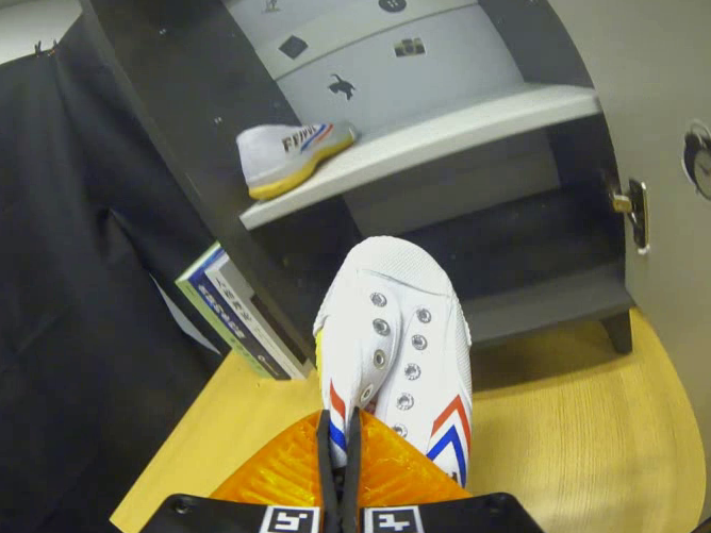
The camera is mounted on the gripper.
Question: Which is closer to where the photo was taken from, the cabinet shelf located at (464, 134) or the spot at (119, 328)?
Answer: The cabinet shelf located at (464, 134).

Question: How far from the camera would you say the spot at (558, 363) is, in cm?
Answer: About 35.7 cm.

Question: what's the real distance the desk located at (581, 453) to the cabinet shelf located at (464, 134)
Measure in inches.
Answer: About 14.0 in.

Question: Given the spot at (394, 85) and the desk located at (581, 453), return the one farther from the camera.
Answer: The spot at (394, 85).

